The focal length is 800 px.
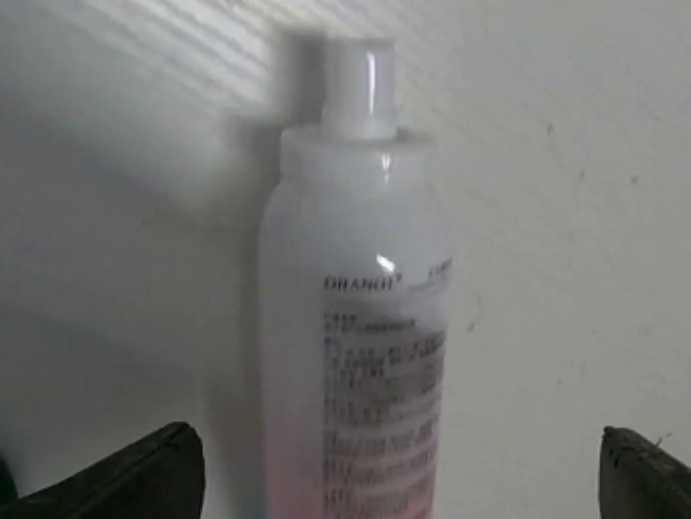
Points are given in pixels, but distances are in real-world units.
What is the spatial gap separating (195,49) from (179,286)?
0.055m

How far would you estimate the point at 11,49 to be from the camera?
0.560 feet

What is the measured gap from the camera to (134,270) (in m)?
0.192

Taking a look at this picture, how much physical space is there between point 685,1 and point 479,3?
0.068m

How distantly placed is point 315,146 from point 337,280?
28mm

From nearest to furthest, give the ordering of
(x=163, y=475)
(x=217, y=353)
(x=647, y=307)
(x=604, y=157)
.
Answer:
1. (x=163, y=475)
2. (x=217, y=353)
3. (x=604, y=157)
4. (x=647, y=307)

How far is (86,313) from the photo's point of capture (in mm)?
192

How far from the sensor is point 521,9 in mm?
208

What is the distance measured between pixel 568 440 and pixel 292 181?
0.150 meters

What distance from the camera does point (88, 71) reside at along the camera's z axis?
0.177m

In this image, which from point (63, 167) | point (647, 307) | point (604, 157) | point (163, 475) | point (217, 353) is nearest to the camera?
point (163, 475)

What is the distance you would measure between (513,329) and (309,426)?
0.086 metres

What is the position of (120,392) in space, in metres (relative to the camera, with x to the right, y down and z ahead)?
(-0.055, 0.033, 0.200)

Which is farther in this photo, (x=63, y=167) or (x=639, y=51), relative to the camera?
(x=639, y=51)

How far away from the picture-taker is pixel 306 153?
16.9 cm

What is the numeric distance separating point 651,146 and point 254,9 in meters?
0.125

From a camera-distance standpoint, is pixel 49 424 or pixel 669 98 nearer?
pixel 49 424

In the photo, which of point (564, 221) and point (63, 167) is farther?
point (564, 221)

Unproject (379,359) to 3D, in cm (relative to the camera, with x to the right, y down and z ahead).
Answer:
(0.8, 2.2, 17.3)

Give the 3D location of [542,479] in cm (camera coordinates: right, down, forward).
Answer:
(6.8, 7.6, 26.5)

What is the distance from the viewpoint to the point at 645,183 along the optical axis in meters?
0.241

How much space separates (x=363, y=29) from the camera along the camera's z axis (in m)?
0.195

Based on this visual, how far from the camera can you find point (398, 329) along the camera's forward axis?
17.2 centimetres
